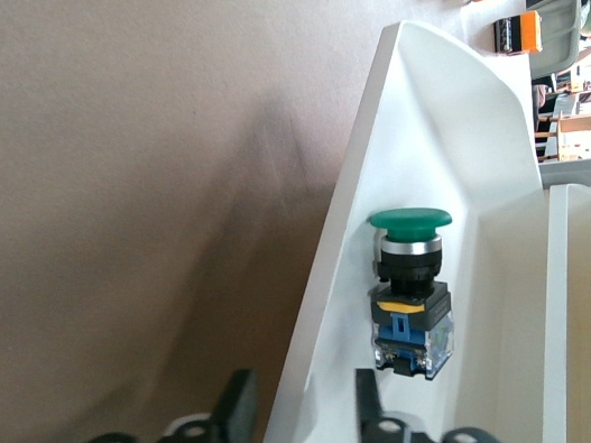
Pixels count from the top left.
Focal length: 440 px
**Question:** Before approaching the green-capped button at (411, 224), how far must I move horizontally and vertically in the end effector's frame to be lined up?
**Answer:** 4.5 cm right, then 6.1 cm up

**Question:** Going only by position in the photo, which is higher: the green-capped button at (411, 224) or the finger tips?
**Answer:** The green-capped button at (411, 224)

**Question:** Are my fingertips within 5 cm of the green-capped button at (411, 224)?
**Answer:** No

